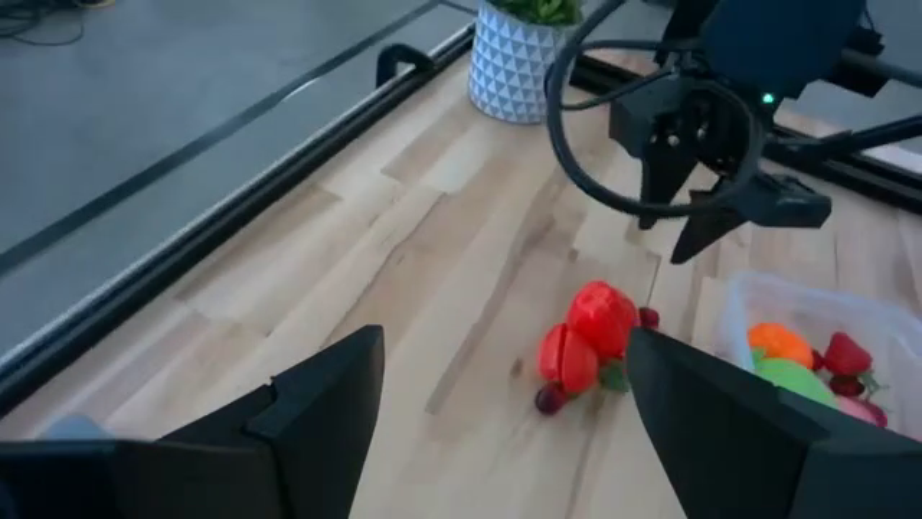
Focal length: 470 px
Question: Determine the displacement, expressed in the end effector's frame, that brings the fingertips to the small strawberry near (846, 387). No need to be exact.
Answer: right: 296 mm; down: 164 mm; forward: 220 mm

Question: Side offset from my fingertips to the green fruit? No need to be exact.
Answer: right: 229 mm

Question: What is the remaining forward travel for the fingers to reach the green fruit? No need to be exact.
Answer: roughly 186 mm

